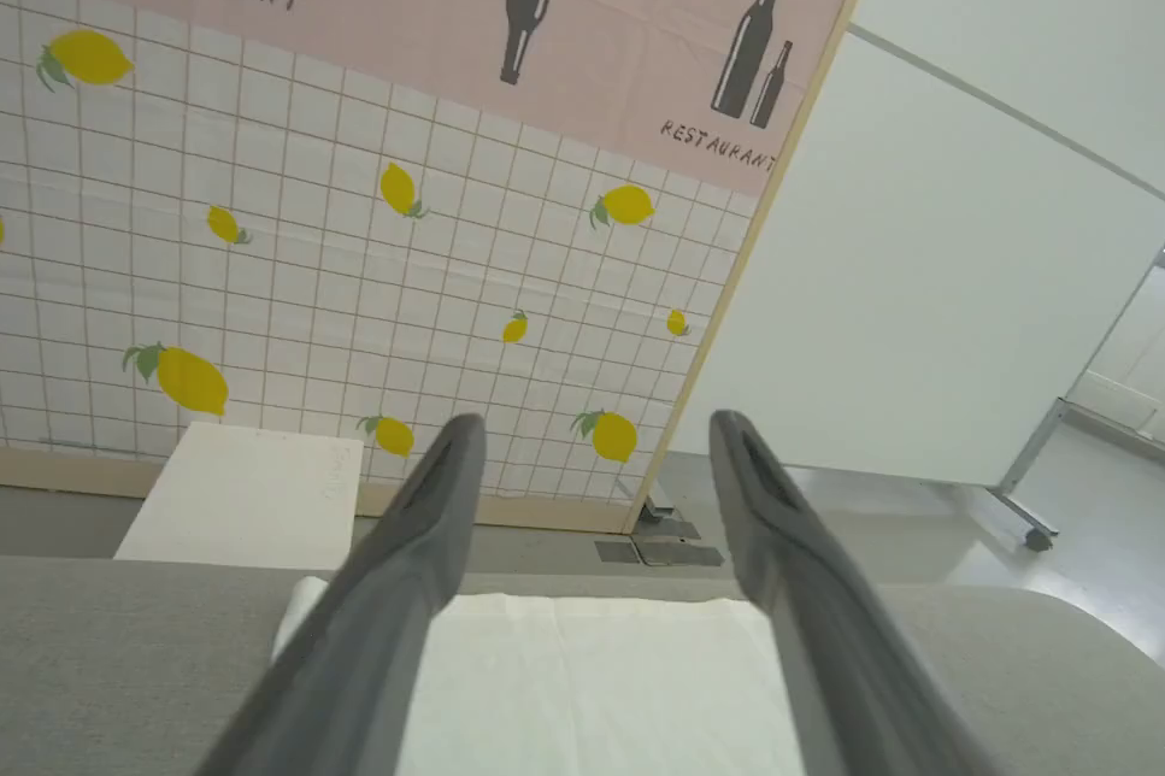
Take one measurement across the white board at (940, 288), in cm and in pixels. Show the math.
Physical size ≈ 77.3 cm
Opposite edges: (862, 470), (1014, 119)
Apparent size = √((1014 − 862)² + (470 − 119)²) = 382 px
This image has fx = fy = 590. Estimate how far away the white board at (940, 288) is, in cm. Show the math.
Distance = focal length × physical size ÷ apparent size = 590 × 77.3 ÷ 382 = 119.4 cm
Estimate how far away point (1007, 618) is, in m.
0.540
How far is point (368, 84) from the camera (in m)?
0.626
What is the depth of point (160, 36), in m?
0.559
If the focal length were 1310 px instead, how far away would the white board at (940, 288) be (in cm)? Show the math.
Distance = focal length × physical size ÷ apparent size = 1310 × 77.3 ÷ 382 = 265.1 cm
